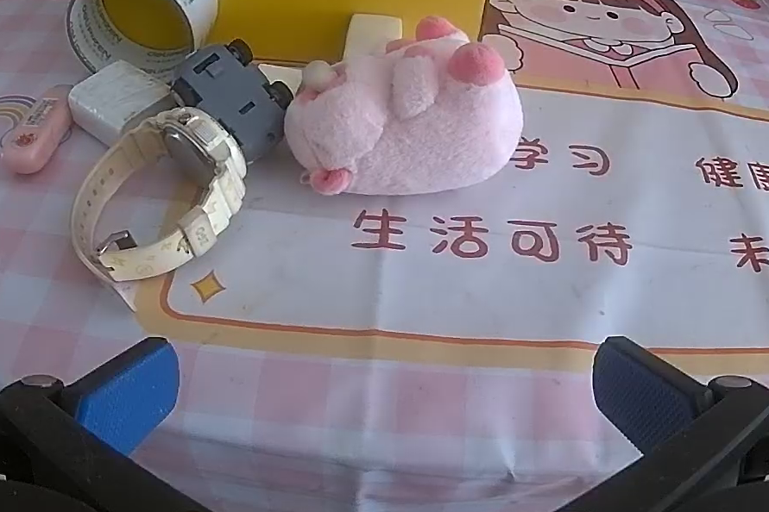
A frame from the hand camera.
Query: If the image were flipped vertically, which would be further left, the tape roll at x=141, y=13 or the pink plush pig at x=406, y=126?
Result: the tape roll
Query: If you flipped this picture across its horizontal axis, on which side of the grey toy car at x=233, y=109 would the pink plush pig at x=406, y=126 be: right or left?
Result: right
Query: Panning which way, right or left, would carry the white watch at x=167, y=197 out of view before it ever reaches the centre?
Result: right
